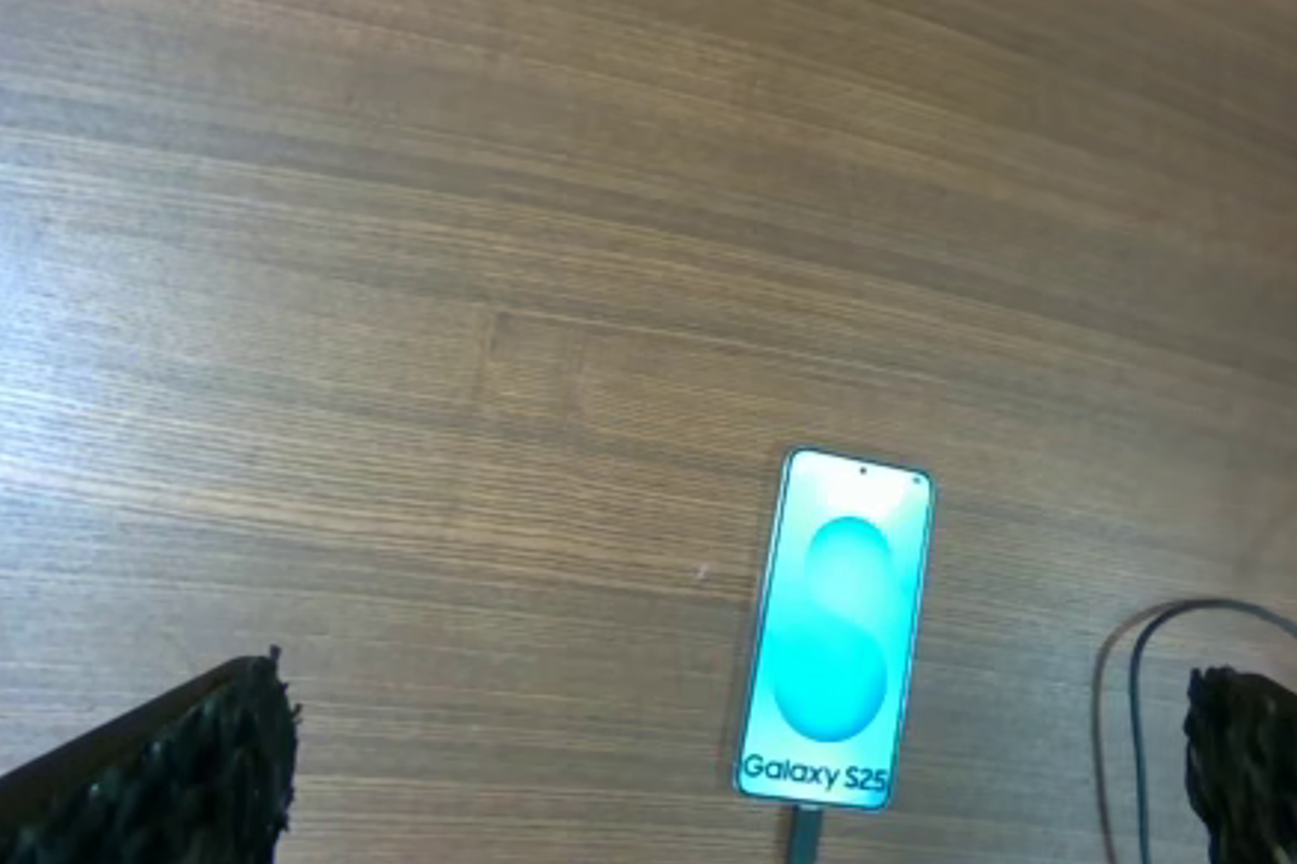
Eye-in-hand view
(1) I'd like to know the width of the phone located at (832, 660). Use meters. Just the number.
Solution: 0.071
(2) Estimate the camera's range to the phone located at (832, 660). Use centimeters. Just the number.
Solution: 41.1
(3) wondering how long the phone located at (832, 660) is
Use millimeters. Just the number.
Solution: 144
